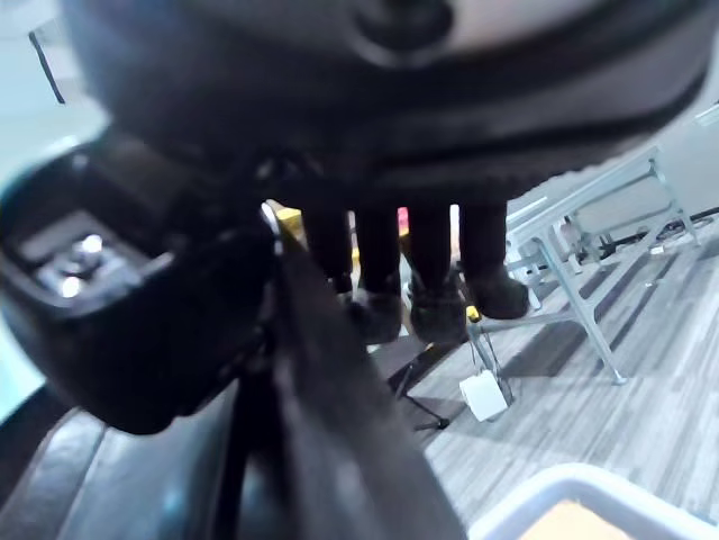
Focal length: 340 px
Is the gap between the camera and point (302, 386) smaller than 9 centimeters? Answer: yes
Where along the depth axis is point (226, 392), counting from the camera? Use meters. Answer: 0.067 meters
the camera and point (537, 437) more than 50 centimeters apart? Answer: yes
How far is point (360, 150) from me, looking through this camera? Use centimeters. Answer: 5.5 centimeters
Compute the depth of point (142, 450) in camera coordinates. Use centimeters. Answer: 7.0 centimeters
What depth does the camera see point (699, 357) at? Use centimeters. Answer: 106.8 centimeters
